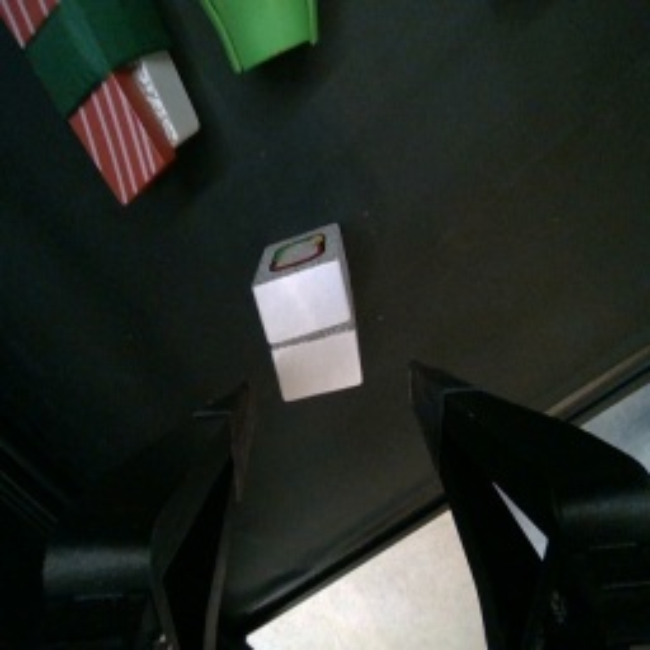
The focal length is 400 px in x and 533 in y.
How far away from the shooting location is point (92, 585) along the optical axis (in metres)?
0.07

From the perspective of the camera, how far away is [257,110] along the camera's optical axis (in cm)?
17.6

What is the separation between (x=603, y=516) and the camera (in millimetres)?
72

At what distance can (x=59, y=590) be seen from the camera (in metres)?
0.07

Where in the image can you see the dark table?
[506, 204]

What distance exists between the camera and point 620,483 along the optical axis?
73mm

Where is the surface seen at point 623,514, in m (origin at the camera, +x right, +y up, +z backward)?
(0.054, -0.026, -0.072)

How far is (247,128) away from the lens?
0.18 m

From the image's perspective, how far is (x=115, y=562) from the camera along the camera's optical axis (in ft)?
0.23

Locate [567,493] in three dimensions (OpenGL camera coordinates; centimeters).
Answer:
(4.4, -2.3, -7.2)

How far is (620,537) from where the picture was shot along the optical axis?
0.07 meters
